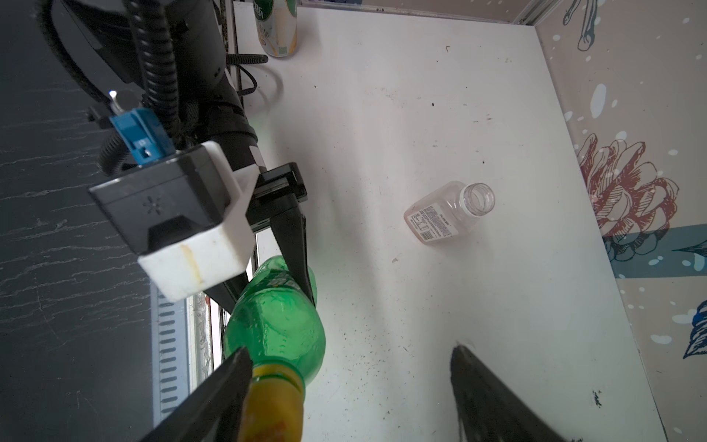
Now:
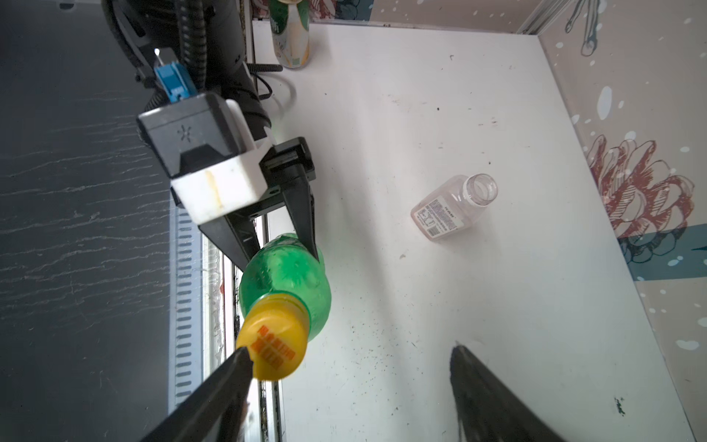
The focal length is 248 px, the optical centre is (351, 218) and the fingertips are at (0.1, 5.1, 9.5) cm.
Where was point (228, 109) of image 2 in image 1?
[207, 156]
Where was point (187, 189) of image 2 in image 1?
[159, 267]
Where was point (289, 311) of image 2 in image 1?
[284, 392]
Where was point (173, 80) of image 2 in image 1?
[136, 131]
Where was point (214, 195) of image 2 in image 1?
[192, 270]
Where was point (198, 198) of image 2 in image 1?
[173, 275]
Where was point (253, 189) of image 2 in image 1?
[240, 261]
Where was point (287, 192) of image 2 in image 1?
[278, 225]
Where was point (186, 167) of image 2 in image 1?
[156, 243]
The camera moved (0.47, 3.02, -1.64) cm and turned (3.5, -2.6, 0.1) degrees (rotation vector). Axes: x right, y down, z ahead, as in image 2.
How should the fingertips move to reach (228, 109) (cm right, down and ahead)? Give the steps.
In image 1: (207, 156)
Lens distortion: small, but non-square pixels can throw off triangulation
Depth ≈ 11.8 cm
Right of the camera ≈ -5.9 cm
Down from the camera ≈ -4.8 cm
Offset = (right, down, depth) − fingertips = (-5.9, -4.8, 11.8) − (0.1, 5.1, 9.5) = (-6.0, -9.9, 2.3) cm
Between the fingers? no
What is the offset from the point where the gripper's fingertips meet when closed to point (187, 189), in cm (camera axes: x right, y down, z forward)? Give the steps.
In image 1: (159, 267)
Lens distortion: small
Corrected for the turn = (159, 267) rotated by (-3.5, 2.6, -0.1) degrees = (174, 281)
Parallax in y = 281 − 189 = 92 px
Pixels from centre = 281 − 218 = 63 px
Depth = (focal length × move down − pixels from centre × move ahead) / parallax = (248 × 3.02 − 63 × (-1.64)) / 92 = (748.96 − (-103.32)) / 92 = 852.28 / 92 = 9.3 cm
Right of the camera = (x − centre x) × depth / focal length = (187 − 351) × 9.3 / 248 = -6.2 cm
Down from the camera = (y − centre y) × depth / focal length = (189 − 218) × 9.3 / 248 = -1.1 cm
Offset = (right, down, depth) − fingertips = (-6.2, -1.1, 9.3) − (0.1, 5.1, 9.5) = (-6.3, -6.2, -0.2) cm
Between the fingers? no
